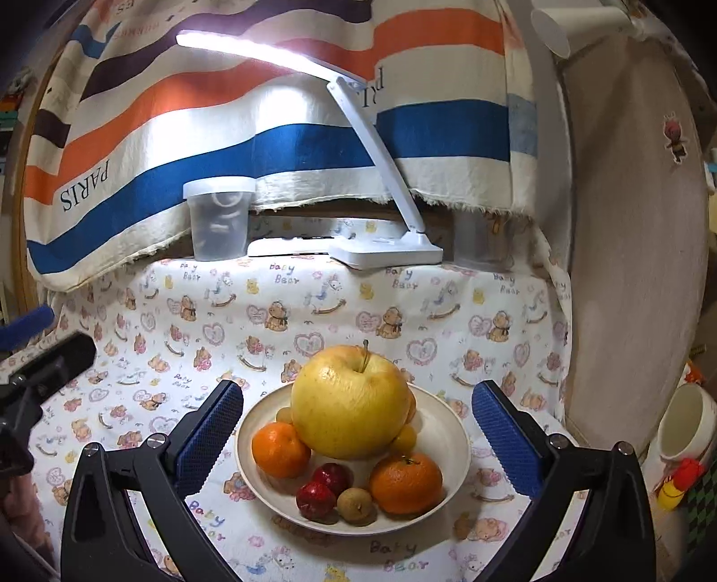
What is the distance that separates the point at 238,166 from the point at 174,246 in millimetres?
150

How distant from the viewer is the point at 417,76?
22.1 centimetres

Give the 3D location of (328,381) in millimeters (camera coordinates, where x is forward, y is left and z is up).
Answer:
(175, 20, -52)

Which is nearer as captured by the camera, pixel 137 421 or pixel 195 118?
pixel 137 421

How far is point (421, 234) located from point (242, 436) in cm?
30.2

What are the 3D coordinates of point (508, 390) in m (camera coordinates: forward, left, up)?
(0.282, -0.179, -0.106)

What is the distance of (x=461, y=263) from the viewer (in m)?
0.332

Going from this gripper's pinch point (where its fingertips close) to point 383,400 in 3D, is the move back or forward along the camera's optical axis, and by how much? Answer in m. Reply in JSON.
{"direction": "forward", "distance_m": 0.041}

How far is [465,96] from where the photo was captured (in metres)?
0.204

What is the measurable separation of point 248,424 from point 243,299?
15.2cm

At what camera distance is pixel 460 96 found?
8.17 inches

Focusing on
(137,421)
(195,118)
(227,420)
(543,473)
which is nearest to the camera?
(543,473)

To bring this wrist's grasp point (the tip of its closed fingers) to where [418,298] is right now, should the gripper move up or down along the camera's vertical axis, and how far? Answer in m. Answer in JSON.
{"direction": "up", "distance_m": 0.041}

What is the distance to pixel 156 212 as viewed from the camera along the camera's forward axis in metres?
0.285

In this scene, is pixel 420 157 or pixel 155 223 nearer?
pixel 420 157

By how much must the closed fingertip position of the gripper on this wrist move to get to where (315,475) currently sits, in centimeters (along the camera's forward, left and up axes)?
(4.0, 3.2, -8.9)

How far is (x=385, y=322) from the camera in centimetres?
30.9

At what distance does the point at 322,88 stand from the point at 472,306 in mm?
345

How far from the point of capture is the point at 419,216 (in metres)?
0.327

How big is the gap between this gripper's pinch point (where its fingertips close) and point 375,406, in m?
0.049

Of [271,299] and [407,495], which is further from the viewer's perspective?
[271,299]

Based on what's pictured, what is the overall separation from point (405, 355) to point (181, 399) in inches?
10.67

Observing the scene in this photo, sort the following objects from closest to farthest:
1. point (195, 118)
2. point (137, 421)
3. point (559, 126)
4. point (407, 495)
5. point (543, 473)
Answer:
point (543, 473)
point (407, 495)
point (137, 421)
point (559, 126)
point (195, 118)

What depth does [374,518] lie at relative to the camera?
14.4 centimetres

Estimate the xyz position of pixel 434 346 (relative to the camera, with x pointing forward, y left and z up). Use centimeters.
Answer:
(31.0, -8.8, -5.2)

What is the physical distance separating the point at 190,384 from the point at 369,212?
0.352 meters

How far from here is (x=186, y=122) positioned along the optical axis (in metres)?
0.271
